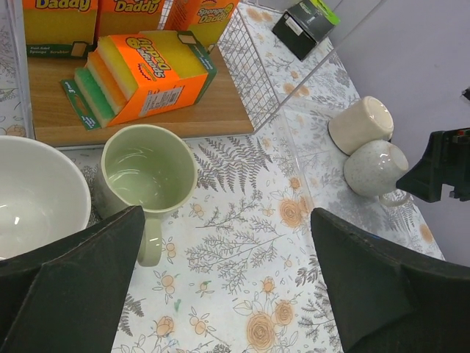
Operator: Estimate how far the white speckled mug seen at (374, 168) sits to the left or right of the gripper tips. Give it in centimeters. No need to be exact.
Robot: right: 24 cm
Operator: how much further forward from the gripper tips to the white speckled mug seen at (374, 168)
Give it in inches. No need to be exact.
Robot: approximately 9 in
